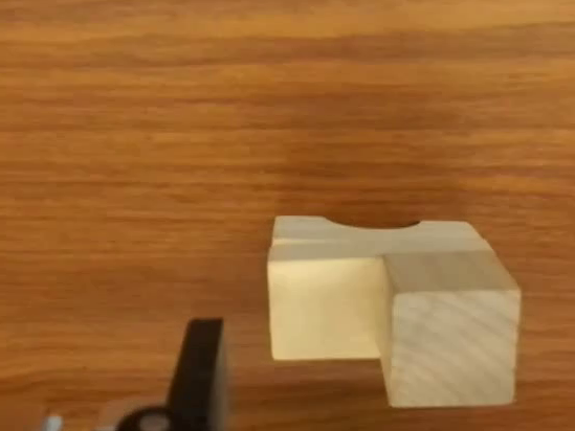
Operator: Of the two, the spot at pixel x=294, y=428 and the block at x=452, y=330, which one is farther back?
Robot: The spot at pixel x=294, y=428 lies farther out.
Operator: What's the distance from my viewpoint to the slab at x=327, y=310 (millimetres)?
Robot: It's about 210 mm away.
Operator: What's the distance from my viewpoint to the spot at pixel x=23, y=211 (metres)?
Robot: The spot at pixel x=23, y=211 sits about 0.25 m away.
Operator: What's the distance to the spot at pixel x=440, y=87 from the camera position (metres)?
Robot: The spot at pixel x=440, y=87 sits about 0.24 m away.
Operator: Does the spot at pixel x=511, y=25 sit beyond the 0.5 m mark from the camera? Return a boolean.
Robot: false
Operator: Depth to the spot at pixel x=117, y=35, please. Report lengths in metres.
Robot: 0.24 m.
